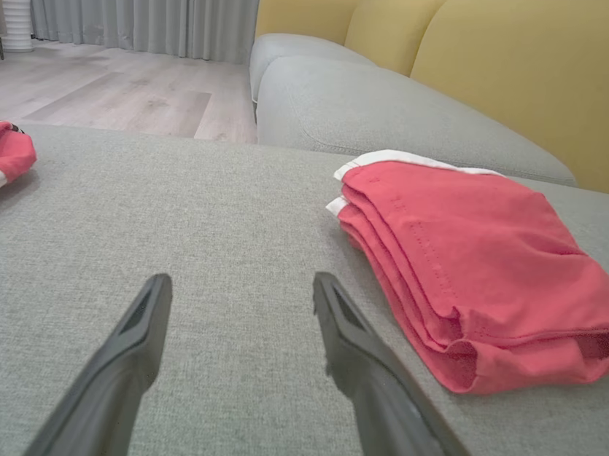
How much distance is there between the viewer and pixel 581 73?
2.777ft

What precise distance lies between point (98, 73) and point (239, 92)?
0.939m

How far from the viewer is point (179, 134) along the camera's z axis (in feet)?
4.942

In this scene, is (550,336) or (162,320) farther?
(550,336)

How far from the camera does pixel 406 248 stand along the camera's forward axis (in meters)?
0.211

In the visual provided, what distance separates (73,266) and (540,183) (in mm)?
524

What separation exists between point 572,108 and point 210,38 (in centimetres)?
319.4

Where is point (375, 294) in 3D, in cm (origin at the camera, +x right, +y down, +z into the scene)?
(4.2, 4.0, 22.1)

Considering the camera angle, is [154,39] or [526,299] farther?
[154,39]

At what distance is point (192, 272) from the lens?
203 millimetres

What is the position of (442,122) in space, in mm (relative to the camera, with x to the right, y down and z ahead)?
(266, -206, 771)

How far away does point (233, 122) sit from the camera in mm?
1794

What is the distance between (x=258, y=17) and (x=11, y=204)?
280.0 cm

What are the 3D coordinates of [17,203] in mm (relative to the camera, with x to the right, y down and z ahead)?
(-204, -19, 225)

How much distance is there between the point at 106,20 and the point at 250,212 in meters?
3.796

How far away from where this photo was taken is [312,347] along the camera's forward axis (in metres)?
0.180

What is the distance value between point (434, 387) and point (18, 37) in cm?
344.1

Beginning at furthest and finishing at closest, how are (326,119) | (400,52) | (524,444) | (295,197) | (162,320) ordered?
(400,52) > (326,119) > (295,197) > (524,444) > (162,320)

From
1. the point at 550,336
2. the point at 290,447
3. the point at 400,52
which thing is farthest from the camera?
the point at 400,52

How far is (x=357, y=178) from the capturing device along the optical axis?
0.252 metres

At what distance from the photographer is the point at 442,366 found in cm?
18.5

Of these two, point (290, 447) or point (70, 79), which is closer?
point (290, 447)

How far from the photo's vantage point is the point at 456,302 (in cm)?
19.2
